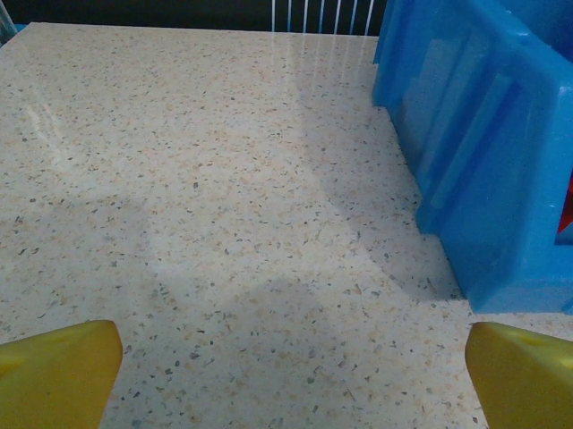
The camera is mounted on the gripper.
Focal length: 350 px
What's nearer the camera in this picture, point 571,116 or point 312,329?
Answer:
Point 571,116
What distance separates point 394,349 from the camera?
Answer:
16.3 cm
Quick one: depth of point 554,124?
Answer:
11.1 cm
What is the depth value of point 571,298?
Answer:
14.7 cm
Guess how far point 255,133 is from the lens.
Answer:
26.5 cm
